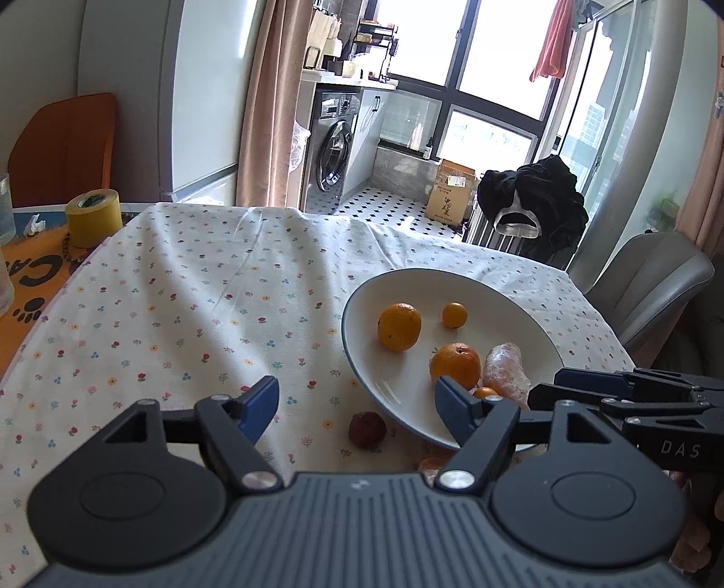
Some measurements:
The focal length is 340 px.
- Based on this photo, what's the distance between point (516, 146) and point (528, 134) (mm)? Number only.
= 164
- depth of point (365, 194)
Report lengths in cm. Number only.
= 260
